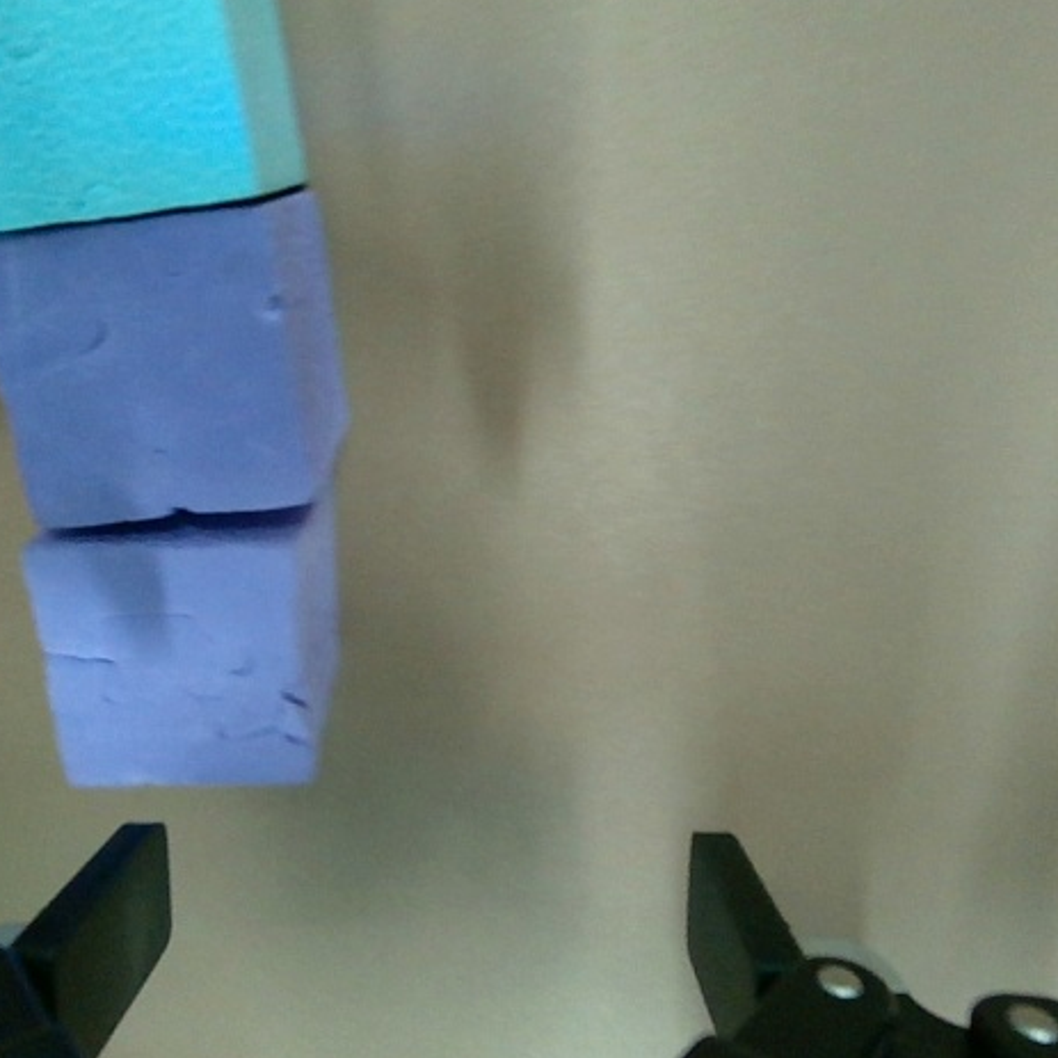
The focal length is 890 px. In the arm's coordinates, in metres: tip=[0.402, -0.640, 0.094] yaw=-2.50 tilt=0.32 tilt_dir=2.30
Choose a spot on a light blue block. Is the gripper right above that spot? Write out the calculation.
Light blue block: pixel (55, 103)
Going straight down, the gripper lands at: (438, 619)
Gap right in the image ~ -0.058 m
Gap up in the image ~ 0.133 m
Image right, in the arm's axes = (cos(yaw), sin(yaw)) = (cos(-2.50), sin(-2.50)) = (-0.801, -0.598)
Image up, in the arm's axes = (-sin(yaw), cos(yaw)) = (0.598, -0.801)
Move = gap right * image right + gap up * image up = -0.058 * (-0.801, -0.598) + 0.133 * (0.598, -0.801) = (0.126, -0.072) m
New position = tip + move = (0.402, -0.640) + (0.126, -0.072) = (0.528, -0.712) m
Distance to move = sqrt(0.126**2 + (-0.072)**2) = 0.145 m
Lined up (within 0.02 m)? 0.145 >= 0.02, so no
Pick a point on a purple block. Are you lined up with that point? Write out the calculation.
Purple block: pixel (163, 348)
Going straight down, the gripper lands at: (438, 619)
Gap right in the image ~ -0.049 m
Gap up in the image ~ 0.090 m
Image right, in the arm's axes = (cos(yaw), sin(yaw)) = (cos(-2.50), sin(-2.50)) = (-0.801, -0.598)
Image up, in the arm's axes = (-sin(yaw), cos(yaw)) = (0.598, -0.801)
Move = gap right * image right + gap up * image up = -0.049 * (-0.801, -0.598) + 0.090 * (0.598, -0.801) = (0.093, -0.043) m
New position = tip + move = (0.402, -0.640) + (0.093, -0.043) = (0.495, -0.683) m
Distance to move = sqrt(0.093**2 + (-0.043)**2) = 0.102 m
Lined up (within 0.02 m)? 0.102 >= 0.02, so no
